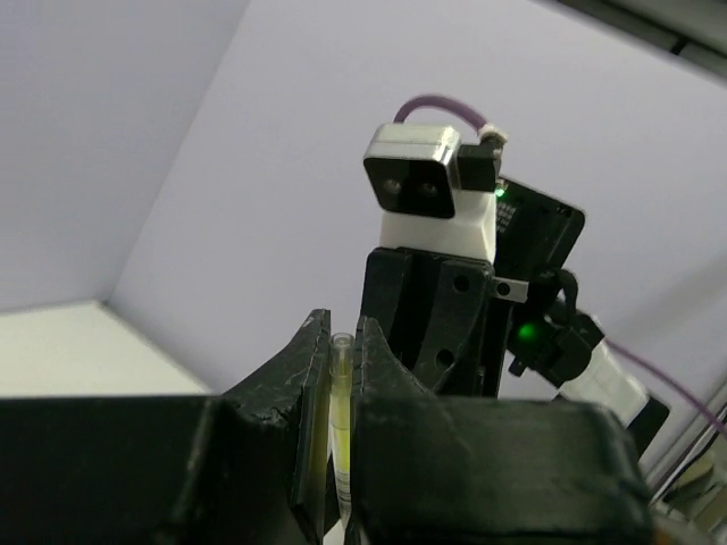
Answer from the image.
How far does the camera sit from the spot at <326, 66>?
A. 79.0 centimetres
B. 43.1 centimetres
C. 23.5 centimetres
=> A.
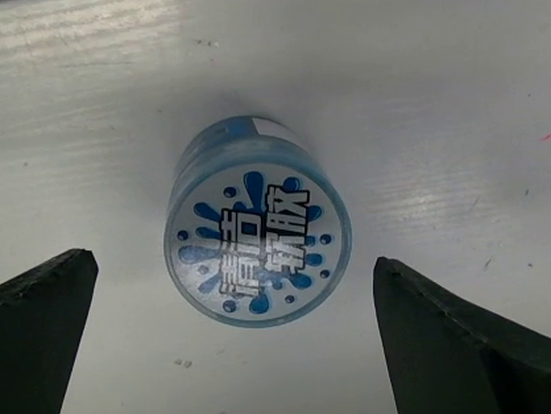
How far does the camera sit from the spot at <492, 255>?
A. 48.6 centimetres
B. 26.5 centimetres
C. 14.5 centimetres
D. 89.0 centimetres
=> B.
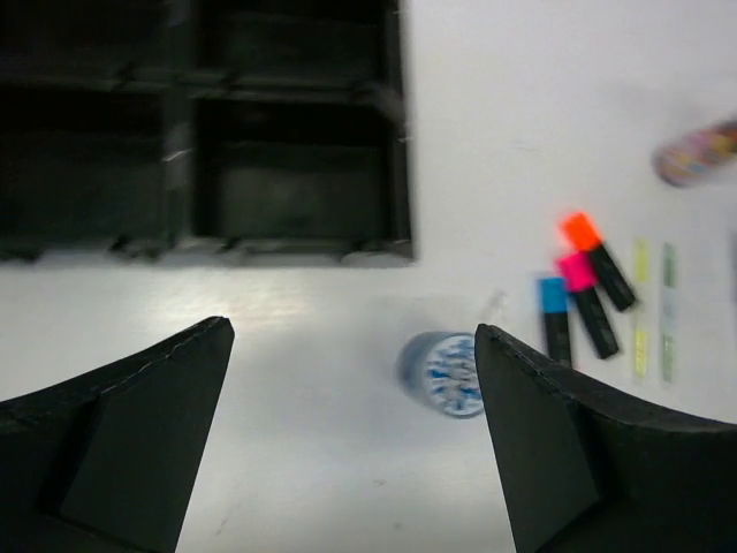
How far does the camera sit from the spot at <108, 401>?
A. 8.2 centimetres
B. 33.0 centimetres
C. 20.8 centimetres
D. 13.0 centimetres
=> A.
